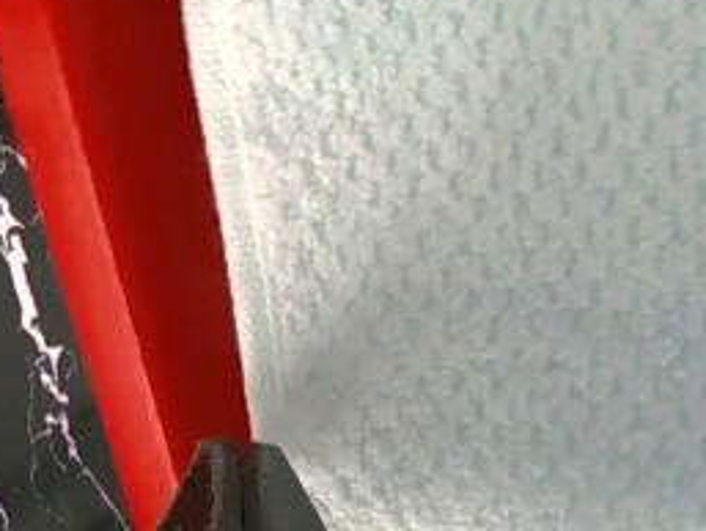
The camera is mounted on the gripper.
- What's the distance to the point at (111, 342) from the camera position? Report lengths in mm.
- 151 millimeters
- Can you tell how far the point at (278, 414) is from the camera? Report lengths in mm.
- 150 millimeters
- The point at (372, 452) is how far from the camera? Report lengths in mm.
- 148 millimeters
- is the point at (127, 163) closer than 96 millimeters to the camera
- no
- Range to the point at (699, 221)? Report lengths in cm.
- 13 centimeters
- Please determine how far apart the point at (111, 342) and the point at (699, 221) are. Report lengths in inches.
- 3 inches
